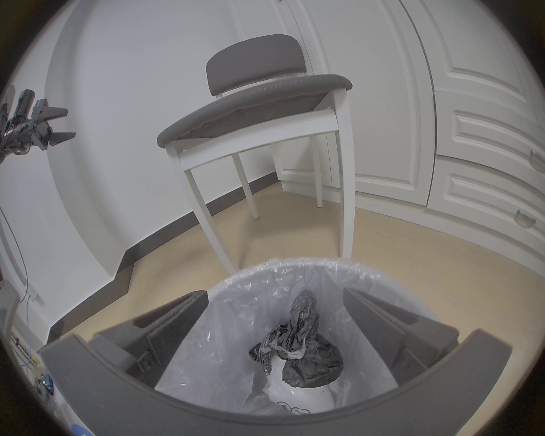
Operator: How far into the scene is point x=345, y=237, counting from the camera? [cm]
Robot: 32.8 cm
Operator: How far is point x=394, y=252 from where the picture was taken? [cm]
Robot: 36.3 cm
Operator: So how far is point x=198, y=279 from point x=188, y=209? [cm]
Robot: 52.6 cm
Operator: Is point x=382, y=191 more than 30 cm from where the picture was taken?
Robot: Yep
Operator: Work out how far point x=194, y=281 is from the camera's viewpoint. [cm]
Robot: 47.3 cm
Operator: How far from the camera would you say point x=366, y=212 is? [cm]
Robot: 56.6 cm
